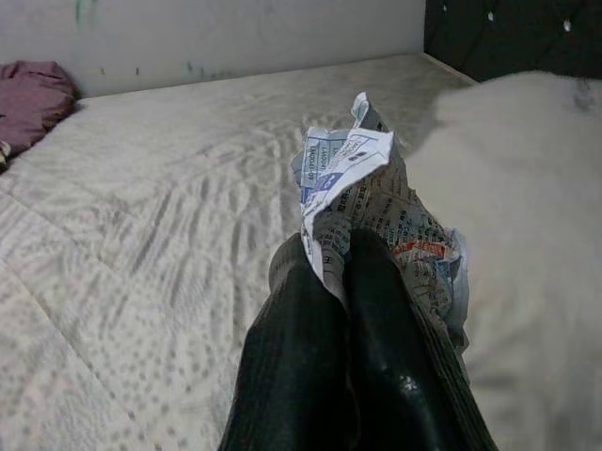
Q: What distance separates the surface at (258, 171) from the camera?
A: 74.6 cm
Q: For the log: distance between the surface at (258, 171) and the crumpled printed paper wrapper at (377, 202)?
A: 65.4 cm
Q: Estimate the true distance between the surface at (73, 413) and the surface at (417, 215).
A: 40.9 cm
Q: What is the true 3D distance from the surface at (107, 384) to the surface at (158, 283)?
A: 14.7 cm
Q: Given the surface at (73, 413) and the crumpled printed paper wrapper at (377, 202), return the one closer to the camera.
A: the crumpled printed paper wrapper at (377, 202)
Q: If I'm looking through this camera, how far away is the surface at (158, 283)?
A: 51.4 cm
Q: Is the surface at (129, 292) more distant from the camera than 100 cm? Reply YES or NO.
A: NO
